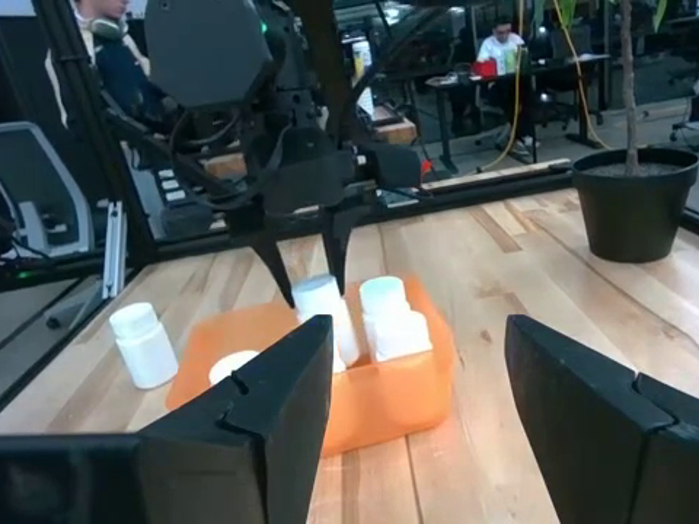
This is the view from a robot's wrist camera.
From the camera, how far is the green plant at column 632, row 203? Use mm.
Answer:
I'd say 447 mm.
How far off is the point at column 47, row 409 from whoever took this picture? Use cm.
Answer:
Approximately 44.9 cm.
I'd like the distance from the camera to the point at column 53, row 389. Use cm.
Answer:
It's roughly 47.9 cm from the lens.
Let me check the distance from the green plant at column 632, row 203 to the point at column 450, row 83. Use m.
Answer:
The distance is about 3.183 m.
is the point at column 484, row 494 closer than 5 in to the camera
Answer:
No
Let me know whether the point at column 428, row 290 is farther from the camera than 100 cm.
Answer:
No
